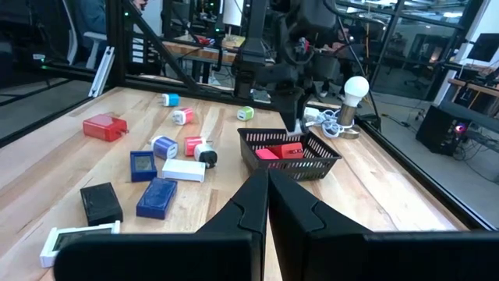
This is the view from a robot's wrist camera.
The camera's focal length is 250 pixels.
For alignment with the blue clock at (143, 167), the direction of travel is left.
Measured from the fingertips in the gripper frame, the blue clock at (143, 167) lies 6.6 in left, 4.4 in down and 9.4 in forward.
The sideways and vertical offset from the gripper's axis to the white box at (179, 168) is 4.5 in left and 4.6 in down.
